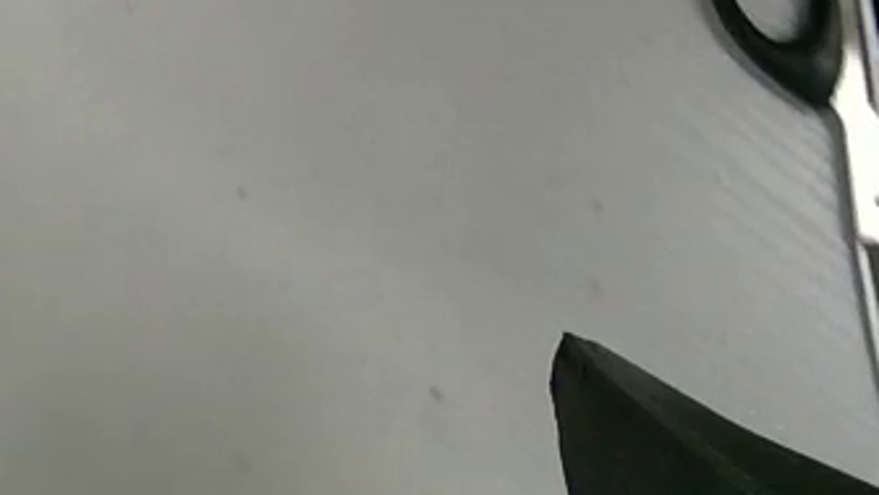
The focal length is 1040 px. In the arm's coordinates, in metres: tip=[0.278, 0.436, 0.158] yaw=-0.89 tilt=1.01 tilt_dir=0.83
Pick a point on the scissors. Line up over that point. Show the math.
Scissors: pixel (859, 43)
Going straight down, the gripper lands at: (394, 363)
Gap right in the picture ~ 0.116 m
Gap up in the picture ~ 0.075 m
Picture right, in the arm's axes = (cos(yaw), sin(yaw)) = (cos(-0.89), sin(-0.89)) = (0.629, -0.777)
Picture up, in the arm's axes = (-sin(yaw), cos(yaw)) = (0.777, 0.629)
Move = gap right * picture right + gap up * picture up = 0.116 * (0.629, -0.777) + 0.075 * (0.777, 0.629) = (0.131, -0.043) m
Goal = tip + move = (0.278, 0.436) + (0.131, -0.043) = (0.409, 0.393) m
Distance to move = sqrt(0.131**2 + (-0.043)**2) = 0.138 m
Lined up already (within 0.02 m)? 0.138 >= 0.02, so no
